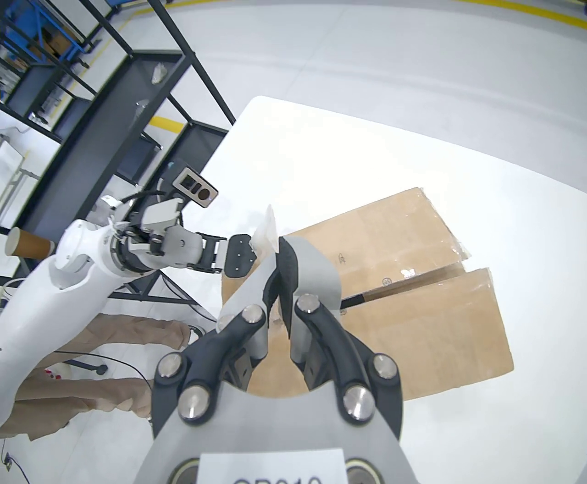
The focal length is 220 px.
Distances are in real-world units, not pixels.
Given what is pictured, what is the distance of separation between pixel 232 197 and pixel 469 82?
1.39m

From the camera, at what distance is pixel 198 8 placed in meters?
1.98

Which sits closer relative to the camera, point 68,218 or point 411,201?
point 411,201

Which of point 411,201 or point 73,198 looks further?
point 73,198

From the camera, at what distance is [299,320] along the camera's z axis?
3.24 inches

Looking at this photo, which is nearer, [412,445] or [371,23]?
[412,445]

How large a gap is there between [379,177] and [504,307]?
32.9 centimetres

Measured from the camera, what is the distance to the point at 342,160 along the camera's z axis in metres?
0.52

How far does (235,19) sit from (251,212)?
220.1 cm

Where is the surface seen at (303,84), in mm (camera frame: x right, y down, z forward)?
(114, -997, 1322)

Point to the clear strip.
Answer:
(270, 228)

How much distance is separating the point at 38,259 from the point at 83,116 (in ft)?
1.64

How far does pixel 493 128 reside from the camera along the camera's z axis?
0.95m

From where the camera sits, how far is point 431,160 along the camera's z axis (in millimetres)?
455

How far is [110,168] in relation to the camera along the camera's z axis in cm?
57.8

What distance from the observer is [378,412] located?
0.06 m

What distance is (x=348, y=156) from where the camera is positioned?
51.8 cm

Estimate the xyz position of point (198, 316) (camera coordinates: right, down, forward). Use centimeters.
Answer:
(-44.5, 37.1, 114.1)
